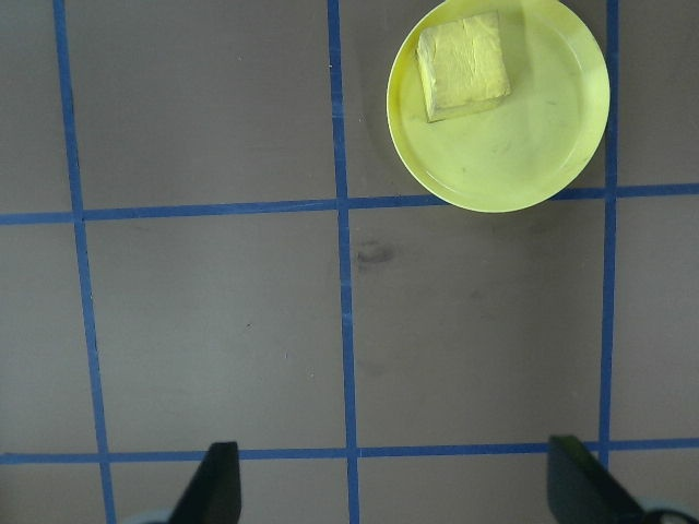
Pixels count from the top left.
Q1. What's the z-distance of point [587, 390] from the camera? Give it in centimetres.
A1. 46.8 centimetres.

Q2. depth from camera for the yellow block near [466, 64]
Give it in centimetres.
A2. 42.1 centimetres.

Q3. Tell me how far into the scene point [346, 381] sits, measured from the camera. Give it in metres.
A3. 0.475 metres.

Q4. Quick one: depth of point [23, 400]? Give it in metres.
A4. 0.490 metres.

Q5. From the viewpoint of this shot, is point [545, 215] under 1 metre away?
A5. Yes.

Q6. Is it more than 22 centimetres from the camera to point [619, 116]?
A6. Yes.

